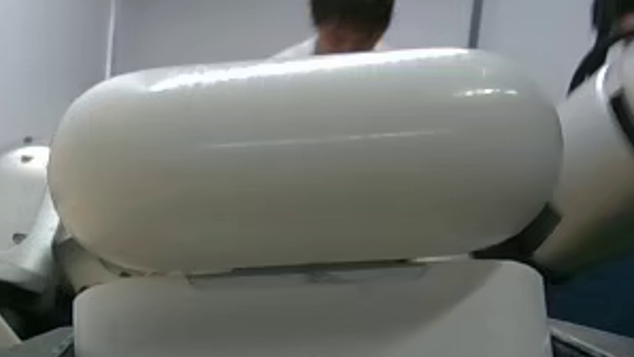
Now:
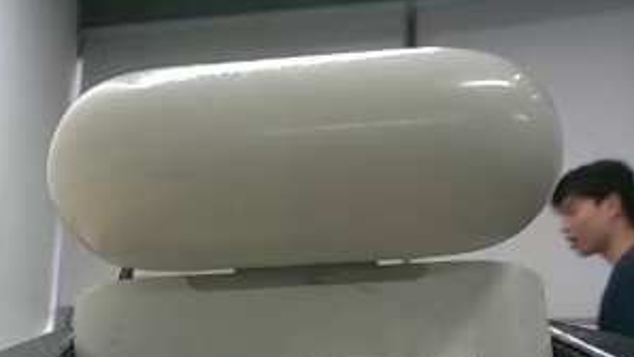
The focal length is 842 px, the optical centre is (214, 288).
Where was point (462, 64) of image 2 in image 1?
on the gripper
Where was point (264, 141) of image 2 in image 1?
moved
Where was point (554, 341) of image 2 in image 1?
on the gripper
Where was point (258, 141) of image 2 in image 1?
moved
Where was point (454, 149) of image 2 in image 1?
moved
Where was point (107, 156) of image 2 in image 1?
moved
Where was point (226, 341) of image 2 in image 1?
moved
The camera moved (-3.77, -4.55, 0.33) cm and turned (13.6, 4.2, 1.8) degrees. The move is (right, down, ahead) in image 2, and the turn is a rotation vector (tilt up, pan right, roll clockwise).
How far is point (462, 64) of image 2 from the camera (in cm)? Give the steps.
Match in image 1: it moves with the camera, so can't triangulate
Depth ≈ 8.5 cm
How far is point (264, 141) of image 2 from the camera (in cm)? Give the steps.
Match in image 1: it moved, so can't triangulate
Depth ≈ 8.5 cm
